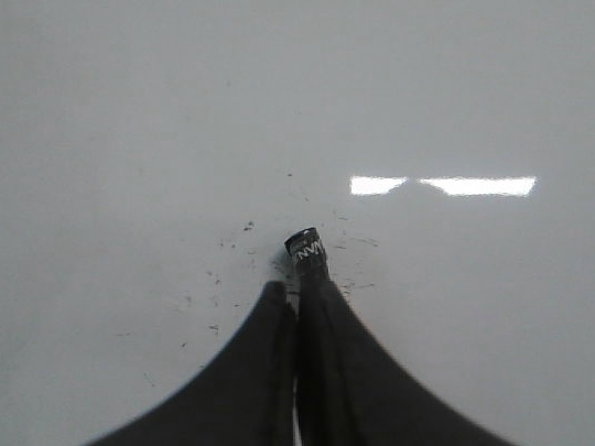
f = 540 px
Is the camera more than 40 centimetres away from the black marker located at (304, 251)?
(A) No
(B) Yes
A
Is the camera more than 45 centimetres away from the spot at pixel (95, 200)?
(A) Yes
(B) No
B
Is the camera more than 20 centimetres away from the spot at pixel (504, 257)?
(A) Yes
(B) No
A
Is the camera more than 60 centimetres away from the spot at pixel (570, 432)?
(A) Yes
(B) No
B
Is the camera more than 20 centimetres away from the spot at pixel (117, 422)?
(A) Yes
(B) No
A
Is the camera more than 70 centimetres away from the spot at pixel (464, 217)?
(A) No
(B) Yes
A
